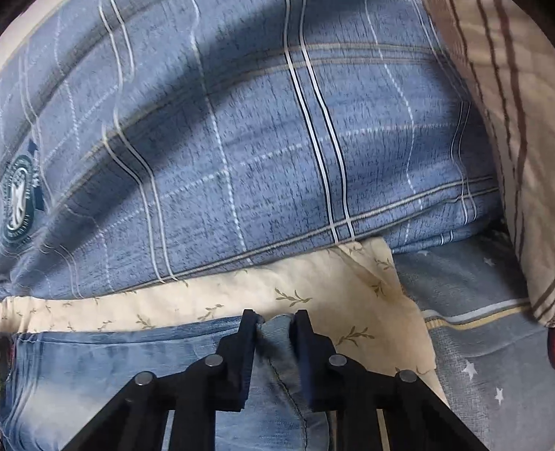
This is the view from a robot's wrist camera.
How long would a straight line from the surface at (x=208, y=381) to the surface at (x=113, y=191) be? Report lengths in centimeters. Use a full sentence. The 3D distance between the surface at (x=208, y=381) and the surface at (x=113, y=191) comes to 19.0 centimeters.
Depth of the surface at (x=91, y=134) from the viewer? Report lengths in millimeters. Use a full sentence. The estimated depth of the surface at (x=91, y=134) from the camera is 150 millimeters.
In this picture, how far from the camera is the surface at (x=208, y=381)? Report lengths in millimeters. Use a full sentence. The surface at (x=208, y=381) lies at roughly 59 millimeters from the camera.
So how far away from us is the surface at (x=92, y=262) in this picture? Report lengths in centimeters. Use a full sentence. Seen from the camera, the surface at (x=92, y=262) lies at a depth of 19.8 centimeters.
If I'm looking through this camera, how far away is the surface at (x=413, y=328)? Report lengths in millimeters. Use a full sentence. In camera coordinates, the surface at (x=413, y=328) has a depth of 130 millimeters.
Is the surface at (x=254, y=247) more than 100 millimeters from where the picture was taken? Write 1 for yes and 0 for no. 1
